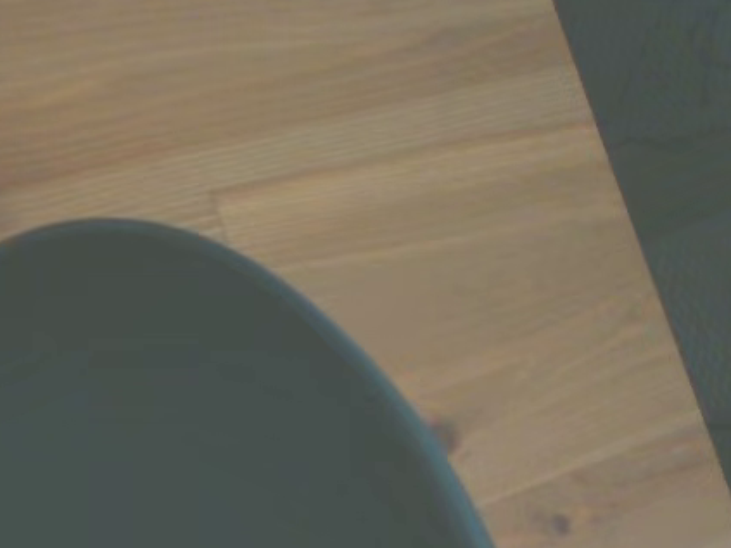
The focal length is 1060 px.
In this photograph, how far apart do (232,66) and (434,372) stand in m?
0.136

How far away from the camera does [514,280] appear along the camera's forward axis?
0.424 m

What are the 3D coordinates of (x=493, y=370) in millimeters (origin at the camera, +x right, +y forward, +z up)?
(49, 410, -37)

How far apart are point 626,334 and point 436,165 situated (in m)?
0.105

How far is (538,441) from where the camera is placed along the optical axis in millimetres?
410

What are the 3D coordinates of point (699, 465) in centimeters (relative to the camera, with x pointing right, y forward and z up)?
(13.5, 44.0, -7.9)

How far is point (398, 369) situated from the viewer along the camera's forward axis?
0.393 m

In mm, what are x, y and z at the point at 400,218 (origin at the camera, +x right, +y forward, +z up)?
(13, 409, 21)

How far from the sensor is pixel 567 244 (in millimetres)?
439

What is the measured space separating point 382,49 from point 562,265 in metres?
0.112

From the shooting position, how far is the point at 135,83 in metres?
0.376

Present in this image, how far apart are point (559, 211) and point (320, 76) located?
11.3 centimetres

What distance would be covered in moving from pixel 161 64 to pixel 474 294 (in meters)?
0.146

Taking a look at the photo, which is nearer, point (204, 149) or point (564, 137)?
point (204, 149)

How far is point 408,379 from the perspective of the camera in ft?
1.291

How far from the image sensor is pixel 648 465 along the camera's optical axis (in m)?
0.430

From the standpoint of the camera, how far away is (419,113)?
1.393 feet

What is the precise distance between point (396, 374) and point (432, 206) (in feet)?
0.228

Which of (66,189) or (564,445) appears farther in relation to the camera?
(564,445)

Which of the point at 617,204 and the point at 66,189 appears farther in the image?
the point at 617,204

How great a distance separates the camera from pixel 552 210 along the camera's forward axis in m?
0.440
